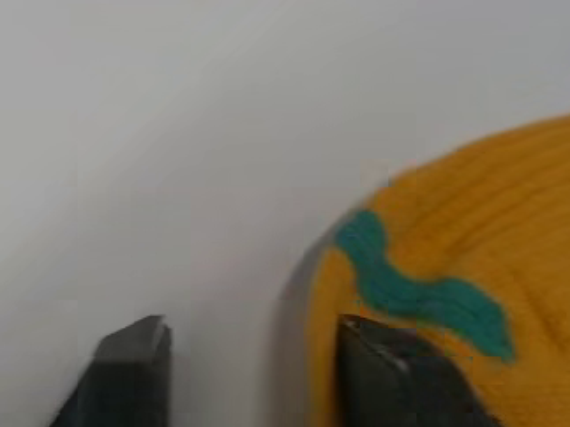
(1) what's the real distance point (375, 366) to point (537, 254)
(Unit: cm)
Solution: approximately 4.5 centimeters
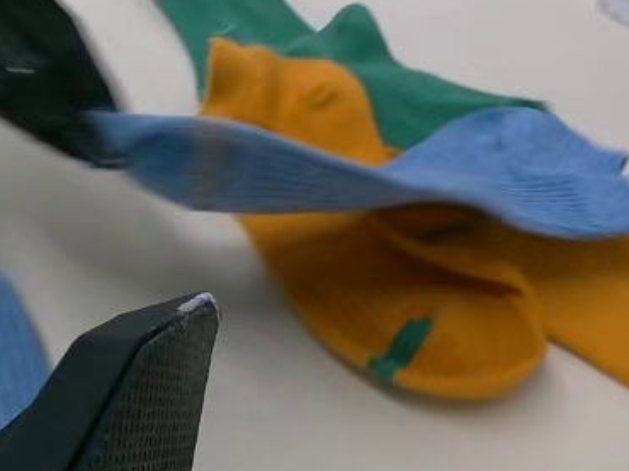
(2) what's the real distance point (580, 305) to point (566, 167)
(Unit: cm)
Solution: approximately 6.6 centimeters
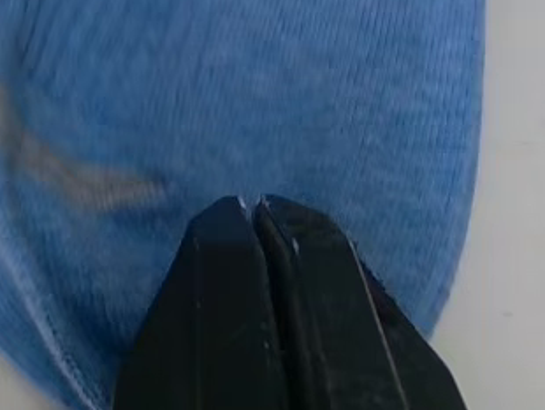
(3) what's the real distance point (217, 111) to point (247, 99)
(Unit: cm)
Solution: approximately 0.5 centimeters
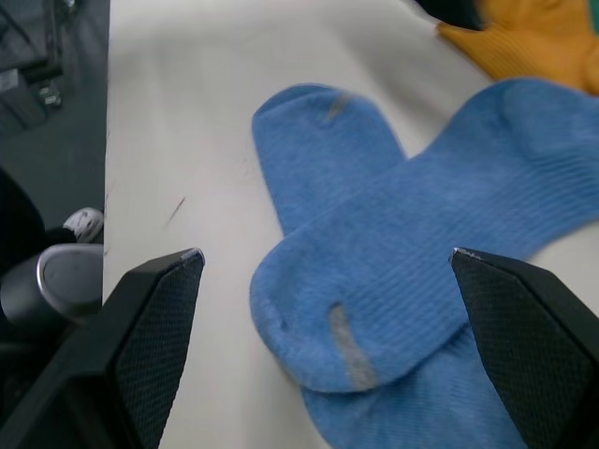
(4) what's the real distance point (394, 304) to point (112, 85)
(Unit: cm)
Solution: approximately 26.3 centimeters
